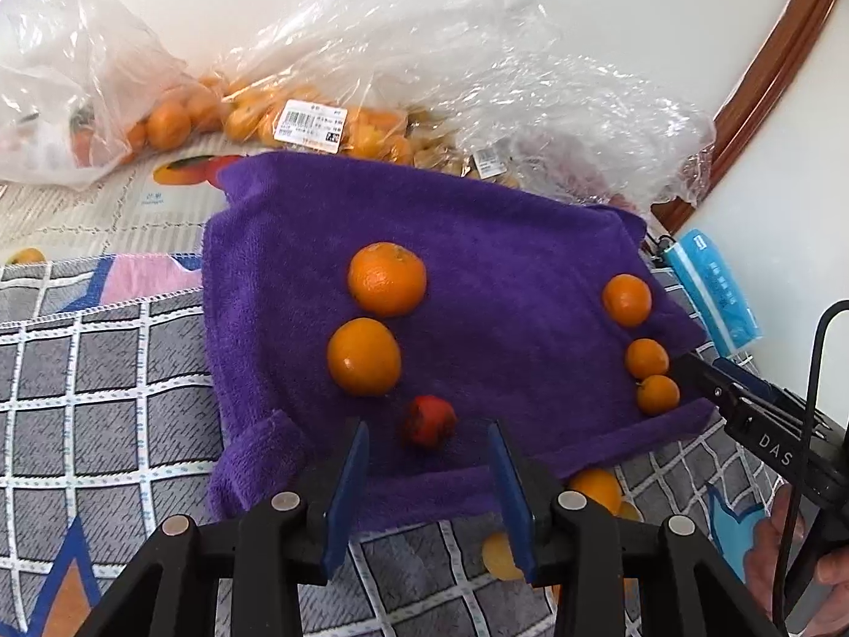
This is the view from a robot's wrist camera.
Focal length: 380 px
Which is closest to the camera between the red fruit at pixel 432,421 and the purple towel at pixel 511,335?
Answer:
The red fruit.
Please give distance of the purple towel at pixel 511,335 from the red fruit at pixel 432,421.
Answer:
Roughly 3.7 inches.
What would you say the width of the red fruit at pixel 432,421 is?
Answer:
Roughly 0.9 inches.
